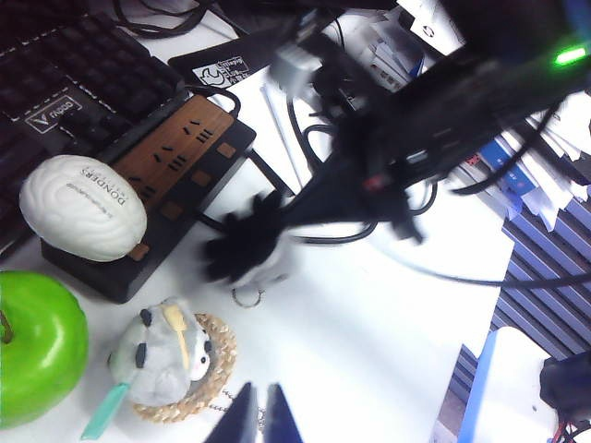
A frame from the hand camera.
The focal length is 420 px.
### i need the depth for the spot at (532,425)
Roughly 16.0in from the viewpoint.

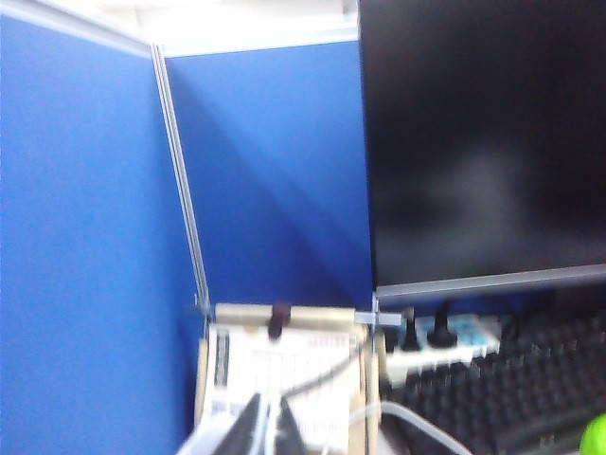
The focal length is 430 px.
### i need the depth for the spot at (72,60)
Roughly 13.0in from the viewpoint.

